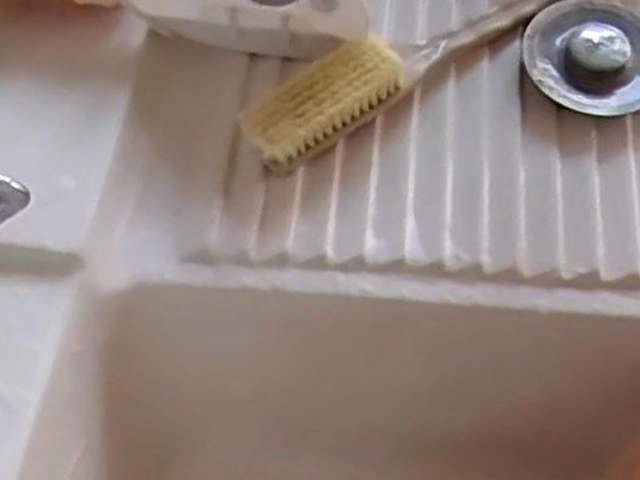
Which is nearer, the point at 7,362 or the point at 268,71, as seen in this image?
the point at 7,362

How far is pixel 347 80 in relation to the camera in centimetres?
43.4

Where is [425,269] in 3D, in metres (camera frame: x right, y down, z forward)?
(0.057, 0.014, 0.429)

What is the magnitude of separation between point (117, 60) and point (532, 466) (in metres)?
0.369

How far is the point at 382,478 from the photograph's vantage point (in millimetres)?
565

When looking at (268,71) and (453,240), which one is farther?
(268,71)

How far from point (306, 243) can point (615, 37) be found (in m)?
0.211

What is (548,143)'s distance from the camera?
443 mm

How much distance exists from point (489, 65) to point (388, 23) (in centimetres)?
9.6

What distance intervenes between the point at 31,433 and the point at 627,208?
0.317 metres

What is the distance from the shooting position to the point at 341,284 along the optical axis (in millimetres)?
431

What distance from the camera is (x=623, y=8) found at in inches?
18.40

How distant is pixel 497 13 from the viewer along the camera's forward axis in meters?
0.473

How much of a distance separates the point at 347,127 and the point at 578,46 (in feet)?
0.468

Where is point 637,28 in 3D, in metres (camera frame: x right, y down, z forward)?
(0.190, -0.127, 0.462)

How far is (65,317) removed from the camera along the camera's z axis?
418mm

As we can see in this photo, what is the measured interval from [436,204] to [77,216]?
188mm

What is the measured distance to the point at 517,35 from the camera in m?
0.474

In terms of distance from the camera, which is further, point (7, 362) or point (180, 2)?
point (180, 2)

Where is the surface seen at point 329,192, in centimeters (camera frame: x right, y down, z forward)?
(0.7, -2.8, 45.0)

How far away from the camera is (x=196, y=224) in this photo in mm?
445
